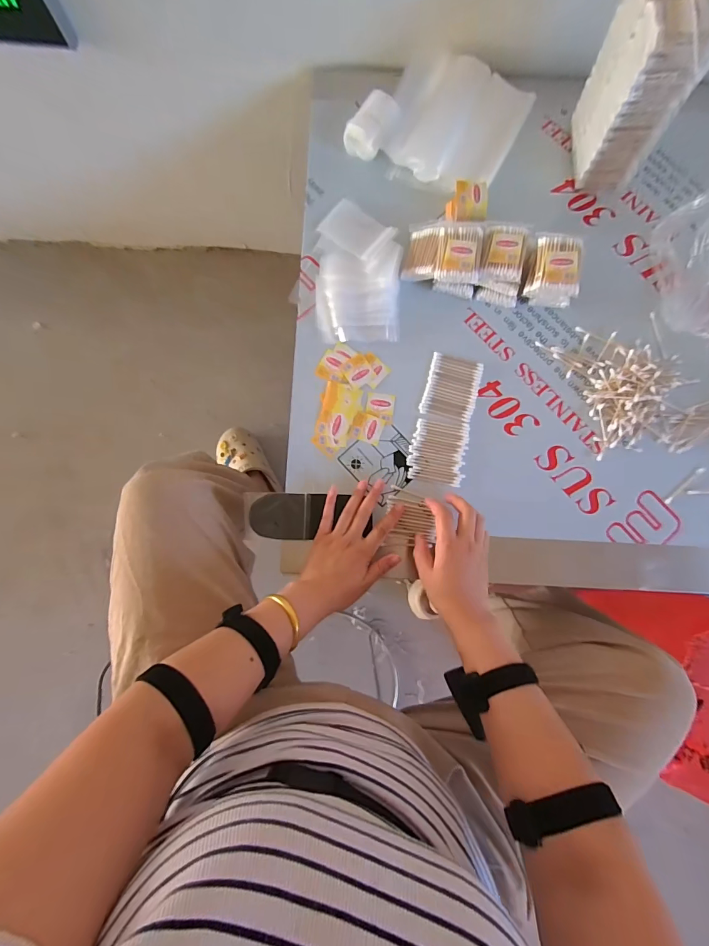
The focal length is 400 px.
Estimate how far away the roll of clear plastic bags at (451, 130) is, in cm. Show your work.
Endpoints: (369, 95), (502, 165)
True size: about 22.6 cm
Size in pixels = sqrt((502 - 369)^2 + (165 - 95)^2) = 150 px
Distance from the camera = focal length * true size / size in pixels = 400 * 22.6 / 150 = 60.3 cm
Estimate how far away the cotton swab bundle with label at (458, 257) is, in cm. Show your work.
Endpoints: (462, 223), (455, 284)
True size: about 8.3 cm
Size in pixels = sqrt((462 - 455)^2 + (284 - 223)^2) = 61 px
Distance from the camera = focal length * true size / size in pixels = 400 * 8.3 / 61 = 54.4 cm
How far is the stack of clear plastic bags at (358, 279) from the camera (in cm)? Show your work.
Endpoints: (354, 202), (349, 343)
True size: about 20.3 cm
Size in pixels = sqrt((354 - 349)^2 + (343 - 202)^2) = 141 px
Distance from the camera = focal length * true size / size in pixels = 400 * 20.3 / 141 = 57.6 cm
